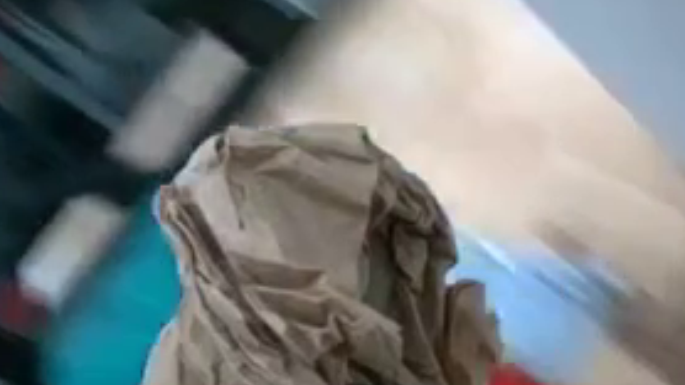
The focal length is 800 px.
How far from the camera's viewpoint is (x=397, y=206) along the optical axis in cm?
11.1

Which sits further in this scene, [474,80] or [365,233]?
[474,80]

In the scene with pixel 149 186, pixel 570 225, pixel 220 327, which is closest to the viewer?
pixel 220 327

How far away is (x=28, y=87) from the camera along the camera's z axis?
251.3 centimetres

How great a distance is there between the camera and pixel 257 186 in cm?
11.0

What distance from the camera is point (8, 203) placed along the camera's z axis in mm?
623

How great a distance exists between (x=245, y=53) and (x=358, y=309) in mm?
573

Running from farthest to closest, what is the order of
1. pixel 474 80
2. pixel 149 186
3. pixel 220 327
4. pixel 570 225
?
pixel 149 186
pixel 474 80
pixel 570 225
pixel 220 327

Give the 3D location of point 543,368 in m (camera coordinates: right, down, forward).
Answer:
(0.087, 0.078, 0.359)

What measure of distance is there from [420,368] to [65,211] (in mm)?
588

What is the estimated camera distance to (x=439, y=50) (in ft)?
1.778

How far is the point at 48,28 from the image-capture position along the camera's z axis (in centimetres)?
259.6

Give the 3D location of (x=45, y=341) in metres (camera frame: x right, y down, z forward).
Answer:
(-0.273, 0.136, 0.696)

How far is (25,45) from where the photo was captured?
2.427 metres

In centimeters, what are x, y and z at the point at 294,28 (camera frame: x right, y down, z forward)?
(-4.2, -13.2, 67.1)

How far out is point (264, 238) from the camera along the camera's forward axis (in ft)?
0.350

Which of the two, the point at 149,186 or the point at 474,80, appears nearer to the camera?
the point at 474,80

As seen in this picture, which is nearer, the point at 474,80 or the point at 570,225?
the point at 570,225

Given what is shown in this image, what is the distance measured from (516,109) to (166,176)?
0.321m

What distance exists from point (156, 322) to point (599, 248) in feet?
1.082

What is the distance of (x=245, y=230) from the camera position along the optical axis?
0.107 m

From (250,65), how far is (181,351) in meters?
0.573

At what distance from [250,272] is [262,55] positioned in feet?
1.885
